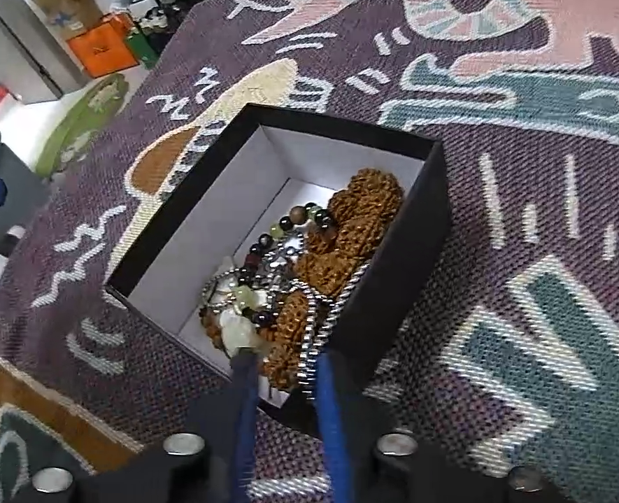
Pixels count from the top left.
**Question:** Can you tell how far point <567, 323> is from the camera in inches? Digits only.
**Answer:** 6.3

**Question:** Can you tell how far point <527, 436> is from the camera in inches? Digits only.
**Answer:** 5.6

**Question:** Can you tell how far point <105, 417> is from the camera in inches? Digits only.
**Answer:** 8.0

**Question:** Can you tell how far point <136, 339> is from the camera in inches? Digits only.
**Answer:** 8.8

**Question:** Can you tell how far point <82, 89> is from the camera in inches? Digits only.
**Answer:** 91.4

